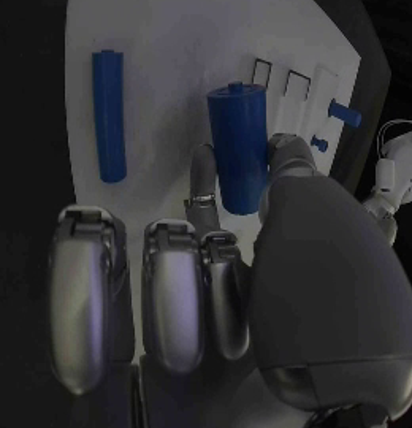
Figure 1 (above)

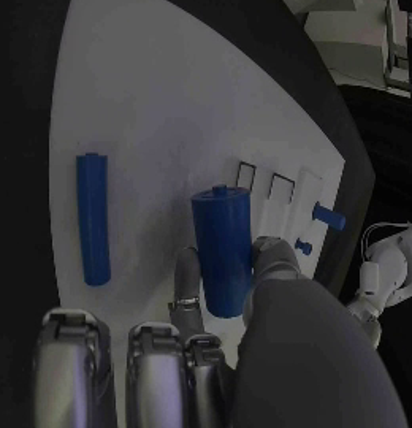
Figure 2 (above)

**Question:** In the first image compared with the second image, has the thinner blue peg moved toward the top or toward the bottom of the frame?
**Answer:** toward the top

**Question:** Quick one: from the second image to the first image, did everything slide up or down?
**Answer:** up

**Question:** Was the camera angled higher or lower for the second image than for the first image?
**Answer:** higher

